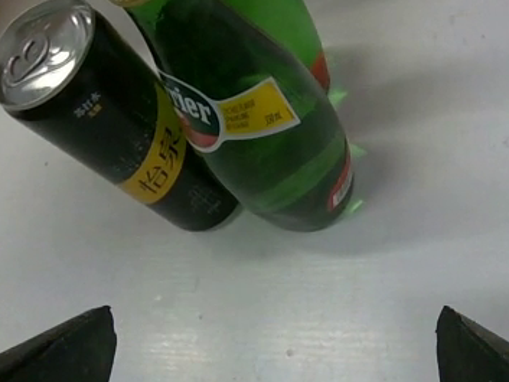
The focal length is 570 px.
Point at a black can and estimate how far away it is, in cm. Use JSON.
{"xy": [65, 75], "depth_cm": 22.2}
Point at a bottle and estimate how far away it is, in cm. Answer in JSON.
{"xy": [257, 116], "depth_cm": 22.7}
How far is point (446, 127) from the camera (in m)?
0.32
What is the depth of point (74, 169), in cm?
40.8
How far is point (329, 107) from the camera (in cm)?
26.7
